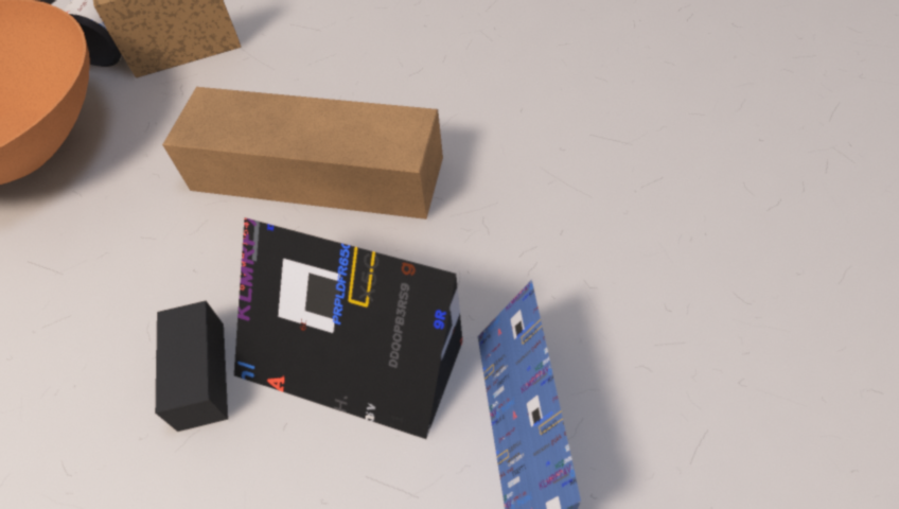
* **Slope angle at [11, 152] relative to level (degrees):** 71 deg
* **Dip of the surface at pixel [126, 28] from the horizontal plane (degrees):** 90 deg
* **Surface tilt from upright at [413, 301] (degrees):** 39 deg
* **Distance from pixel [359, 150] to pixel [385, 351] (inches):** 5.6 inches
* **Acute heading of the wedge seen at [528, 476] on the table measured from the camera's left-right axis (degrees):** 83 deg
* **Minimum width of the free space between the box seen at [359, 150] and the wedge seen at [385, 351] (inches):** 2.8 inches
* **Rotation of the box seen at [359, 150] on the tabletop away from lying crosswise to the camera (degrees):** 11 deg
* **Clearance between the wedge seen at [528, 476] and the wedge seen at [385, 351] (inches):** 0.4 inches
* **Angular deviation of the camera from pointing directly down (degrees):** 34 deg
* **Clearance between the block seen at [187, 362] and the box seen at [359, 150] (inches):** 4.0 inches
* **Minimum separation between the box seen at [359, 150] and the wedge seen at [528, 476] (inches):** 3.8 inches
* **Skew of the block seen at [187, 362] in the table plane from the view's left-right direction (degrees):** 77 deg
